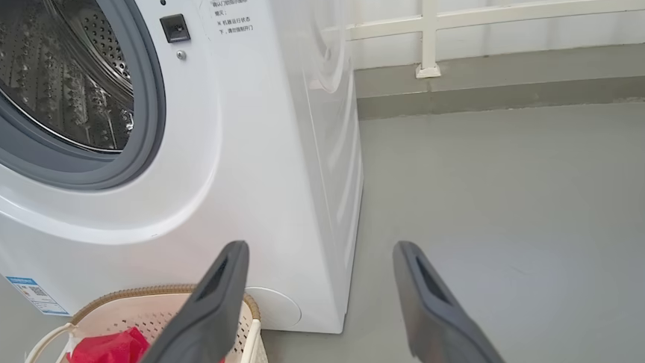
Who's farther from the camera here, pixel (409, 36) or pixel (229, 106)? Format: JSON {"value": "pixel (409, 36)"}
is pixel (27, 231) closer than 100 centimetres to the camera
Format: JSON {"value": true}
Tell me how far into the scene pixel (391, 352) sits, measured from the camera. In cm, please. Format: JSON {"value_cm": 52}
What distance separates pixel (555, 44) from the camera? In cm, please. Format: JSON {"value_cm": 118}
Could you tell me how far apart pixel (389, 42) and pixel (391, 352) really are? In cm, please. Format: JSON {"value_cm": 96}
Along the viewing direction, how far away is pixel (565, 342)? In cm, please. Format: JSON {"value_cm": 49}
